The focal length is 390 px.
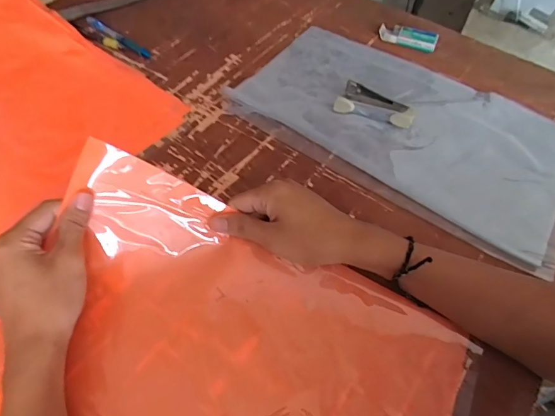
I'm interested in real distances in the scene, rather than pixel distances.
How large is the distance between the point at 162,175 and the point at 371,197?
0.210 m

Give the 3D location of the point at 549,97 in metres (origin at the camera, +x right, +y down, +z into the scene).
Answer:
(0.353, -0.143, 0.529)

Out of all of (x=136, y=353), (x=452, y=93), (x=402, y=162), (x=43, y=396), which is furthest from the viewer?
(x=452, y=93)

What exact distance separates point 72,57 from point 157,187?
0.285 metres

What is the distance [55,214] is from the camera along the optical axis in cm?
30.8

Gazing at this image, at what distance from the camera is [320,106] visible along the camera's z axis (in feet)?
1.601

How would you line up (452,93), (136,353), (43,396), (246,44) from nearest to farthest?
(43,396), (136,353), (452,93), (246,44)

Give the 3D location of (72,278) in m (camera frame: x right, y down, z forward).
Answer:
(-0.157, 0.054, 0.293)

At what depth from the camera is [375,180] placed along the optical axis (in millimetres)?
421

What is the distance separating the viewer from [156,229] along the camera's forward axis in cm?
35.1

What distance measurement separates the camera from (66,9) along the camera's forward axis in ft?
1.883

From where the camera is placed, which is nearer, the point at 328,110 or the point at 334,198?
the point at 334,198

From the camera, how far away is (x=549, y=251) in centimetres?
38.5

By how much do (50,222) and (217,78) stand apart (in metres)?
0.290

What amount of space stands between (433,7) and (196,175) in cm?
87.8

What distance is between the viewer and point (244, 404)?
0.293 meters

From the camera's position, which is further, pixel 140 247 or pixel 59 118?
pixel 59 118

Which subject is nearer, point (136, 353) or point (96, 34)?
point (136, 353)

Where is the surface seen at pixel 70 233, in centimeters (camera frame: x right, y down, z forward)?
(-16.4, 2.0, 30.4)

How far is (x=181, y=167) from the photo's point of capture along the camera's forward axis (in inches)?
16.70

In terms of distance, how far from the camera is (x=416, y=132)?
1.537ft

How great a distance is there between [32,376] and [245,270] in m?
0.171
